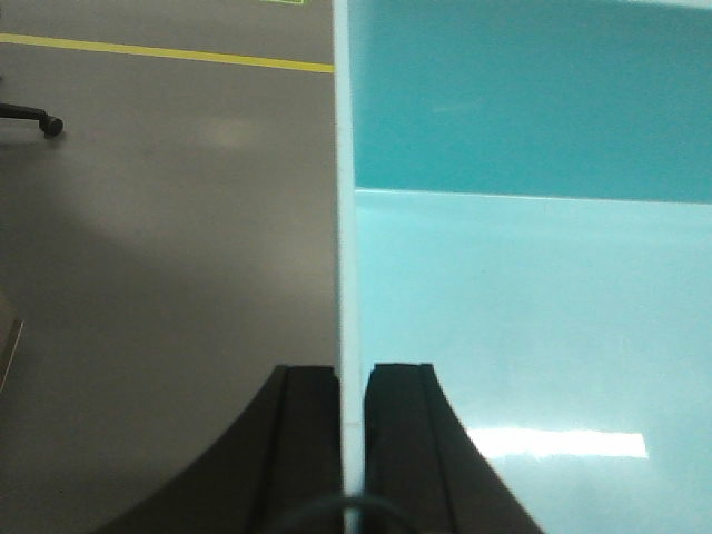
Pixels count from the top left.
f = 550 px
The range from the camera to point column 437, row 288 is 9.2 inches.
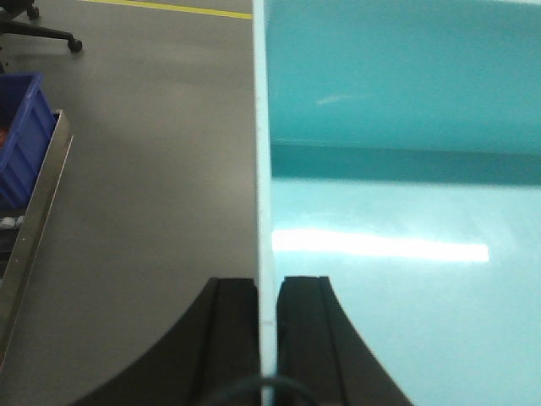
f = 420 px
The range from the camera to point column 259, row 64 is 6.2 inches.
